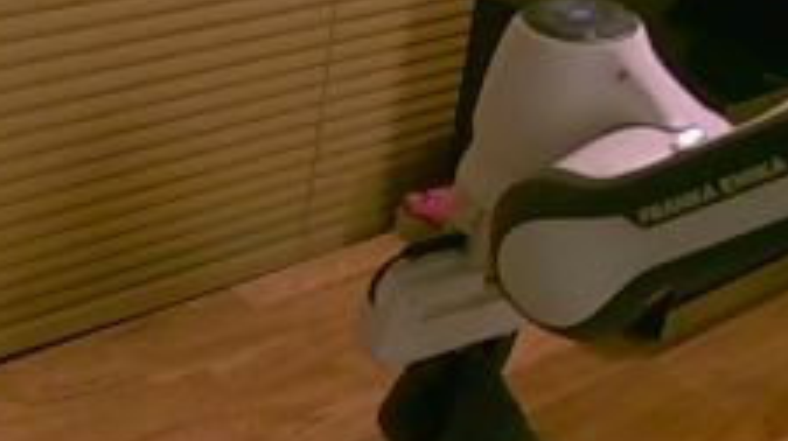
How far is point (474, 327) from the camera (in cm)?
96.2
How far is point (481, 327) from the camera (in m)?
0.966
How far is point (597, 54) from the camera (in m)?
0.794
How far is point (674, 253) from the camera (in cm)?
71.0
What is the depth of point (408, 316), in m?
0.916
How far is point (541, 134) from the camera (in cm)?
82.8
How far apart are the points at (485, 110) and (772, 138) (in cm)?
22.8
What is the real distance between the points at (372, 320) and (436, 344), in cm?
5.4
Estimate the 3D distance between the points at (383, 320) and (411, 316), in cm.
1.8
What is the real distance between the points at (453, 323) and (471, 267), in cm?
4.8
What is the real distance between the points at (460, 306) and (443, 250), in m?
0.052
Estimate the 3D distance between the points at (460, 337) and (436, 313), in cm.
4.0
